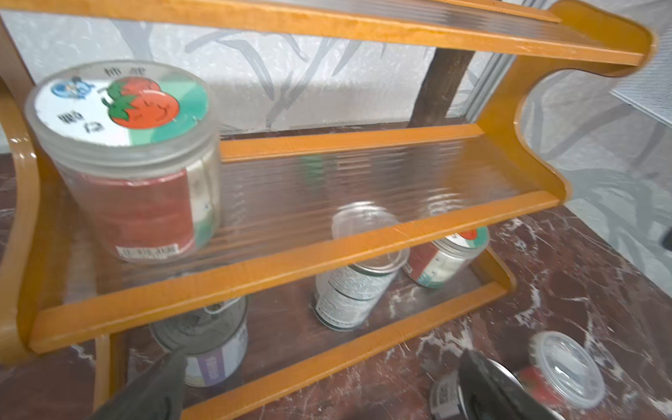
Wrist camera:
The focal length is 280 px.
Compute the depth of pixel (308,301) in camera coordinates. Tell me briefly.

Relative to the camera, pixel (308,301) sits at a depth of 13.8 in.

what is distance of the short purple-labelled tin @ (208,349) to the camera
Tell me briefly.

Along the camera's viewing axis, the short purple-labelled tin @ (208,349) is 8.0 in out.

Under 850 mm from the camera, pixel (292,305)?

Yes

